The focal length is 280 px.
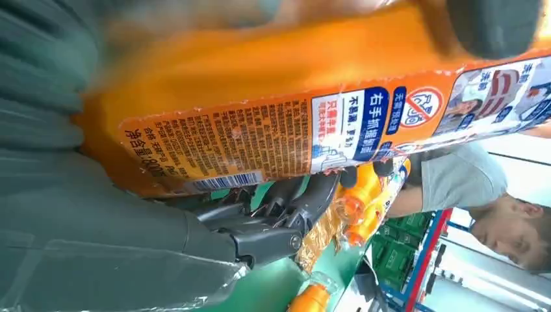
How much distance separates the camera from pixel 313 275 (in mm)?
593

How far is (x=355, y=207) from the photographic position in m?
0.513
